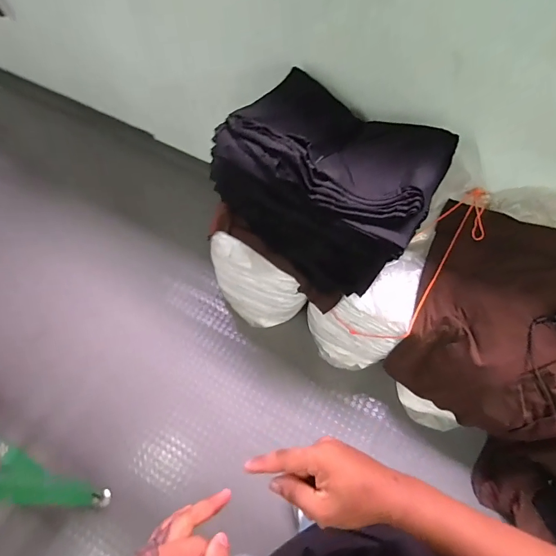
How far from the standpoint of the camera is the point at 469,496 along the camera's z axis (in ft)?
4.165

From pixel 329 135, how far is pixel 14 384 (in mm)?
1517

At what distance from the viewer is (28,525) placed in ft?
4.050

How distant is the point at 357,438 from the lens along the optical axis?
53.96 inches

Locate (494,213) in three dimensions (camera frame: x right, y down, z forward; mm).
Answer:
(620, -185, 1046)

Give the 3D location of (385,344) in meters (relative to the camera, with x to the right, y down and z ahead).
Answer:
(0.352, 0.219, 1.197)

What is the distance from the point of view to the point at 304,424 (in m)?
1.389

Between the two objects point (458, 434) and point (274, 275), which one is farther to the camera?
point (458, 434)

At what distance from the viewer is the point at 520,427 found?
106.2 centimetres

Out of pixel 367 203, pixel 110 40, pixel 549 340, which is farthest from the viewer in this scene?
pixel 110 40

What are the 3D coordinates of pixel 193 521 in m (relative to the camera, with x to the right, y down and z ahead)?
(-0.083, 0.240, 0.360)

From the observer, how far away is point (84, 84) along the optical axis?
181.4 centimetres

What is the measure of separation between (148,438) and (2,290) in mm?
1031

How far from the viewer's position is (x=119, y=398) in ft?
4.709

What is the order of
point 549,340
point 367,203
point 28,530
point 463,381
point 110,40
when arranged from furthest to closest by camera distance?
point 110,40, point 28,530, point 463,381, point 549,340, point 367,203

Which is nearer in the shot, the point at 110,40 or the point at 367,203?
the point at 367,203

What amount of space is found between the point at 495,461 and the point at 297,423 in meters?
0.691

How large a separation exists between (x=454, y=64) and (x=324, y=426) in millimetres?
1227

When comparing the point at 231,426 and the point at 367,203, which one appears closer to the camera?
the point at 367,203

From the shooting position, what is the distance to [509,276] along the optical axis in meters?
1.024

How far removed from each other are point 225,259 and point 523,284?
0.913 meters

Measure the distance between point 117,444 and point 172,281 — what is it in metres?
0.694

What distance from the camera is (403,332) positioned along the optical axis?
104.5 centimetres
